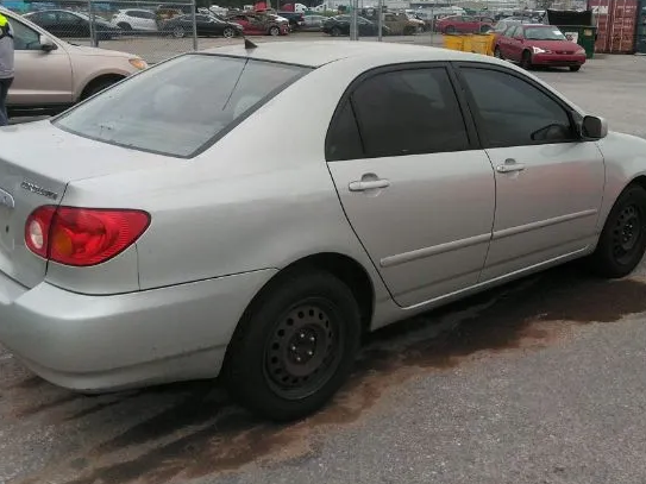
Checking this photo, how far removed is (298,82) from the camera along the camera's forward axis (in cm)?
319

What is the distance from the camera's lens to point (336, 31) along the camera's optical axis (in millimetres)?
37353

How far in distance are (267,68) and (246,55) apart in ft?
0.92

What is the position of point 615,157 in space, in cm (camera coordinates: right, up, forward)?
(182, 52, 441)

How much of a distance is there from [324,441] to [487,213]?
1.41 metres

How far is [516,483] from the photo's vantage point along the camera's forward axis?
109 inches

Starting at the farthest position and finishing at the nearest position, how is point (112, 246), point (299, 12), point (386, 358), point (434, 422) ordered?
point (299, 12)
point (386, 358)
point (434, 422)
point (112, 246)

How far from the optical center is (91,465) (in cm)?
291

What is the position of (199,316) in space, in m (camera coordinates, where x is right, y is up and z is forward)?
(-0.45, -0.27, 2.74)

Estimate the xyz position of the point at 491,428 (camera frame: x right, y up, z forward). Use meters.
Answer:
(0.72, -0.79, 3.11)

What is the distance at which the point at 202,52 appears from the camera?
3.91 meters

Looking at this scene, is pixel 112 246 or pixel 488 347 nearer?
pixel 112 246

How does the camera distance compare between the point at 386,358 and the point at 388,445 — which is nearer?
the point at 388,445

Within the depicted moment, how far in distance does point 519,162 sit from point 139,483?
2388mm

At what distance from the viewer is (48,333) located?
260 cm

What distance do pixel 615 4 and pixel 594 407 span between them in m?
33.3

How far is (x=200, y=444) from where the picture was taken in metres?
3.04

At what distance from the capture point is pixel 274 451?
9.78ft

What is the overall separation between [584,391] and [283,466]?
58.3 inches

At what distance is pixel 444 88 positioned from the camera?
144 inches

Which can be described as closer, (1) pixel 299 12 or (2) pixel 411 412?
(2) pixel 411 412

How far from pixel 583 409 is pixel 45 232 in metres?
2.37

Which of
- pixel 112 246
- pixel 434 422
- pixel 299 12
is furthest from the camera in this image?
pixel 299 12
